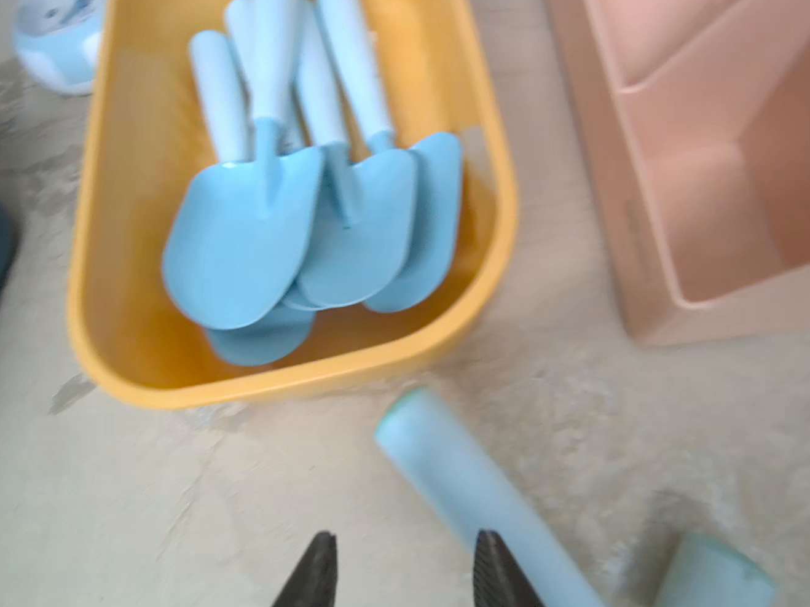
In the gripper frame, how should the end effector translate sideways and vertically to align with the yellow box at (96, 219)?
Left: 0.126 meters, up: 0.050 meters
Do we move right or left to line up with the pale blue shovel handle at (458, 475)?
Right
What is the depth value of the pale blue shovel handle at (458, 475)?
Approximately 0.128 meters
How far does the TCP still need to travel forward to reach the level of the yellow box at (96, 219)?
Approximately 0.104 meters
